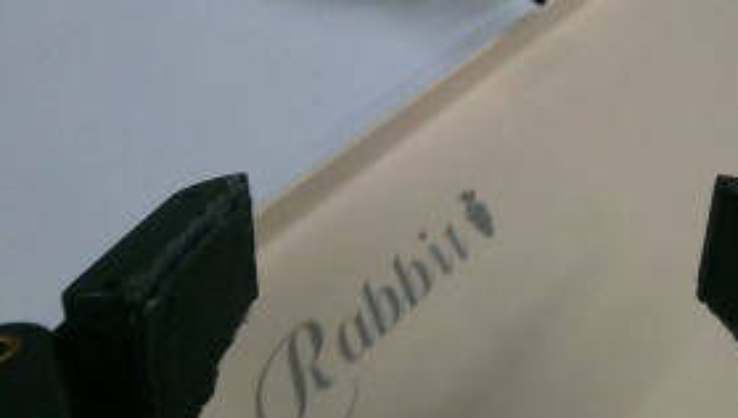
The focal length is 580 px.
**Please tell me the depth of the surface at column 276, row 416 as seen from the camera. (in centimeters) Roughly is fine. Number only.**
17

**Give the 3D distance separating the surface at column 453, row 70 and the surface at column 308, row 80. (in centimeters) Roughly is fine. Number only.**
6

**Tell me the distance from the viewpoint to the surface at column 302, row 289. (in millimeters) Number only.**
195

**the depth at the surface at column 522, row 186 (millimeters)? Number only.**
211

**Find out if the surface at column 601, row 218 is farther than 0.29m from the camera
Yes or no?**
no

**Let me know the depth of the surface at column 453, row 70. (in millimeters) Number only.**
230

